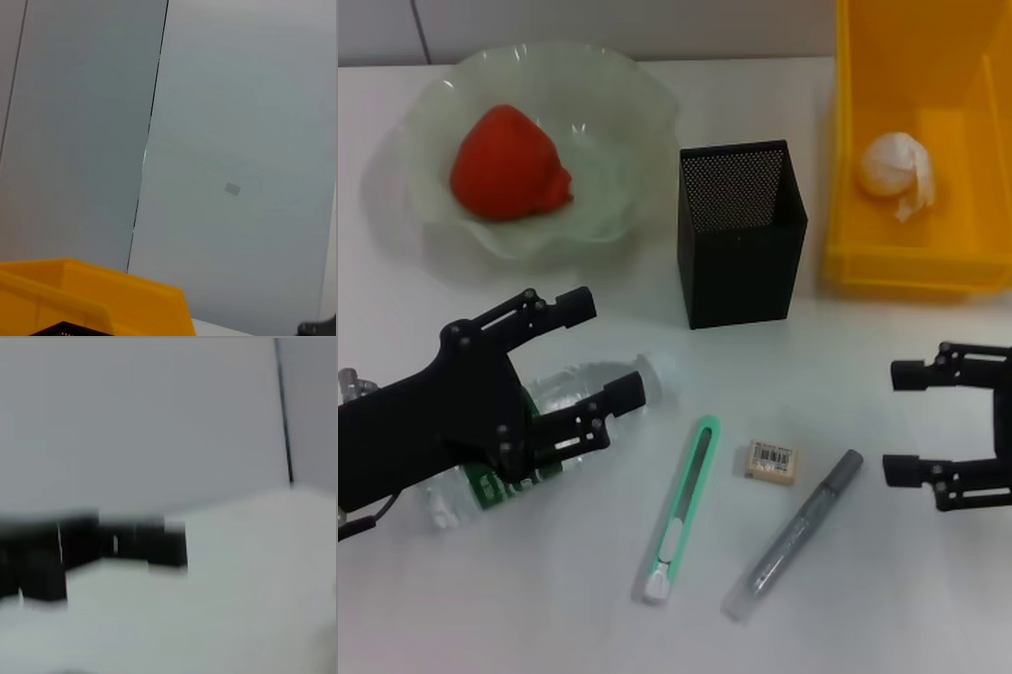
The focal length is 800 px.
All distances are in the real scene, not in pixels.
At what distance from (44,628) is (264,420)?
1.375 feet

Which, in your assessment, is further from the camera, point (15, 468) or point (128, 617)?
point (15, 468)

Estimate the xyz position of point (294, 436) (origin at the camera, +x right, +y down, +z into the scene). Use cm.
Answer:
(14.5, -7.9, 96.1)

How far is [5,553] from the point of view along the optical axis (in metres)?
0.374

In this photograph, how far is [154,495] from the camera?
942 mm

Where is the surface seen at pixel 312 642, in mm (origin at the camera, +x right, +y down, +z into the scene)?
(100, 95, 565)

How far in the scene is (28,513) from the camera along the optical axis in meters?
0.897

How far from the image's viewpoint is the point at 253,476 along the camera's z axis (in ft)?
3.197

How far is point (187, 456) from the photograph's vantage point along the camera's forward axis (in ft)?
3.092

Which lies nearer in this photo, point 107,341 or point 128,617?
point 128,617

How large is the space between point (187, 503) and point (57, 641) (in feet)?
1.197

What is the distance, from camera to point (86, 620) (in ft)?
2.177

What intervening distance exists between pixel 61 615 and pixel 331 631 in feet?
0.763

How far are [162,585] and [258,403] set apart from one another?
0.319 metres

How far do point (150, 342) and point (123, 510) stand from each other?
190 millimetres

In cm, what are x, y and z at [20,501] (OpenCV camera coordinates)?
(-16.5, -0.6, 89.1)

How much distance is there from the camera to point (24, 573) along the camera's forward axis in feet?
1.202

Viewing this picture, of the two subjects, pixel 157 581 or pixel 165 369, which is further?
pixel 165 369

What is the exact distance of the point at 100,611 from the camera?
67.9 centimetres

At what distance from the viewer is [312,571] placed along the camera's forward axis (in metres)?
0.700

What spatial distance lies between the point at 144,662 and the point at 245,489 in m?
0.442
